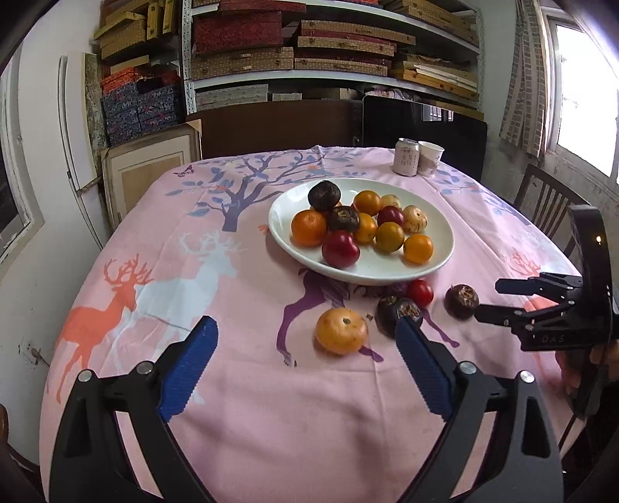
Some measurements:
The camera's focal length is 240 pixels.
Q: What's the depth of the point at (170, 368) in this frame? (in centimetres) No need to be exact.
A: 7 cm
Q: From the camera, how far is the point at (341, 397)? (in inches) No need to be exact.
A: 6 in
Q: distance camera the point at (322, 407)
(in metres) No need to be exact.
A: 0.15 m
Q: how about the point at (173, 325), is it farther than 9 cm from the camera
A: Yes
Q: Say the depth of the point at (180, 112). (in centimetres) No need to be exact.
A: 102 cm
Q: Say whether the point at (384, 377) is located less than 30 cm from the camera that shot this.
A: Yes
